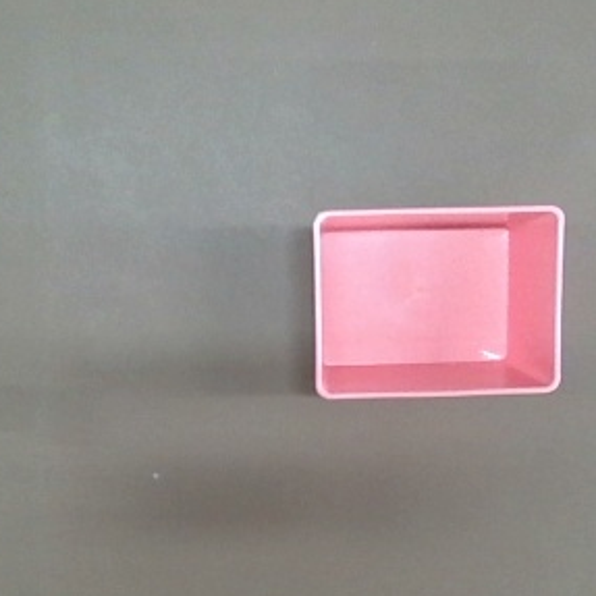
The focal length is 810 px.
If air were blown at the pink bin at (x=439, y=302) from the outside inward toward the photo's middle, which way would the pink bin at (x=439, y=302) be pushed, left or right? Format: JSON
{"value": "left"}
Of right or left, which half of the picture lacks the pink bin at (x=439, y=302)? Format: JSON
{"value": "left"}
